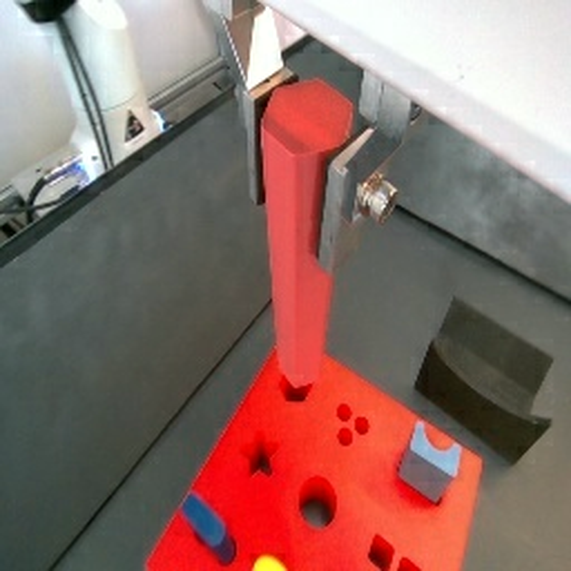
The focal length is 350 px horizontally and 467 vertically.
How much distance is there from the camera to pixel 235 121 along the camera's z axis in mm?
492

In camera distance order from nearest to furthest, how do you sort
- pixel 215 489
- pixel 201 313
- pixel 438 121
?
pixel 215 489
pixel 201 313
pixel 438 121

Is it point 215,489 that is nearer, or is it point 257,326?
point 215,489

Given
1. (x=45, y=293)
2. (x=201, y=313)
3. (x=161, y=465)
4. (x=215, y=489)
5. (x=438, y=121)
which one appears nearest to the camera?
(x=215, y=489)

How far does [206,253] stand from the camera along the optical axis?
457mm

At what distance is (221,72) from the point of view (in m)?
0.964

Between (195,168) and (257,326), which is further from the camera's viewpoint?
(257,326)

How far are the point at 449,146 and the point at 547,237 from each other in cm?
17.5

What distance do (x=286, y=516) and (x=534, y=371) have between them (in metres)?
0.326

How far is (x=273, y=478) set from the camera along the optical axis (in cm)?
33.8

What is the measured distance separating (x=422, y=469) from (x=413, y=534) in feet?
0.154

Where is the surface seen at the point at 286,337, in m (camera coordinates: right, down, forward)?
(0.005, 0.022, 0.209)

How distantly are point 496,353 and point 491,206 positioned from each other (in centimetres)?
19.2

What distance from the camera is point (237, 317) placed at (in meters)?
0.476

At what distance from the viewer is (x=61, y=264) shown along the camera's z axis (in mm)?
367

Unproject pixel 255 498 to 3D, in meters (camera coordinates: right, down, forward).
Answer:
(-0.022, 0.150, 0.329)

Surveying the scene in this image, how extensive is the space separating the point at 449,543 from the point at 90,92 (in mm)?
604

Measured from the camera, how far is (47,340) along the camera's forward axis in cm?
35.5

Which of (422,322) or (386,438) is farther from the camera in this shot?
(422,322)

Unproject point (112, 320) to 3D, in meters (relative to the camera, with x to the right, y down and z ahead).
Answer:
(-0.187, 0.027, 0.391)

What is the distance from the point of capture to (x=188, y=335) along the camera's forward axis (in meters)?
0.438

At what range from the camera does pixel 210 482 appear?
0.338m

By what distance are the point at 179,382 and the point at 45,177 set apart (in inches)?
15.42
